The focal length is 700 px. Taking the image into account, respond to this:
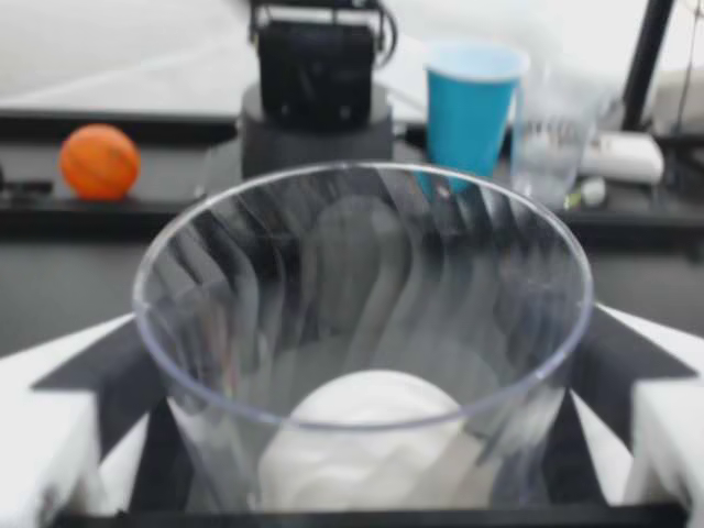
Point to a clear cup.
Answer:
[545,132]

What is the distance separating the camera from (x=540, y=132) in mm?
608

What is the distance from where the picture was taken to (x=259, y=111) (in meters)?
0.543

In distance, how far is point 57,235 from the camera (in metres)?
0.554

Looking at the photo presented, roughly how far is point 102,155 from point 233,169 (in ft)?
0.348

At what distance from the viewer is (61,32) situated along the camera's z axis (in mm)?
754

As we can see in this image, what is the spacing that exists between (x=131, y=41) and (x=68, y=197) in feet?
0.914

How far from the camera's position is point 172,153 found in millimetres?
671

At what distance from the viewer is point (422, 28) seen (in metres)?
0.830

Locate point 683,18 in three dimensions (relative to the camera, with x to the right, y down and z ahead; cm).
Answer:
(43.8, -34.3, 99.1)

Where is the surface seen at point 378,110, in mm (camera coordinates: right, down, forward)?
(4, -119, 557)

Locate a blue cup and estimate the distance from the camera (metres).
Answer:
(471, 105), 0.595 metres

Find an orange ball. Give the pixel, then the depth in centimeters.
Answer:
(98, 160), 57.1 centimeters

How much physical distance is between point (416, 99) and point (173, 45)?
0.992 feet

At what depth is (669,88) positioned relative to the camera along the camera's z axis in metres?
0.796

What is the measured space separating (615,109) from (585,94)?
4.99 inches

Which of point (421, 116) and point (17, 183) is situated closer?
point (17, 183)

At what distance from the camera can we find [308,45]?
49.5cm

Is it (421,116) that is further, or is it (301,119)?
(421,116)

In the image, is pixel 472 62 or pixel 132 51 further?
pixel 132 51
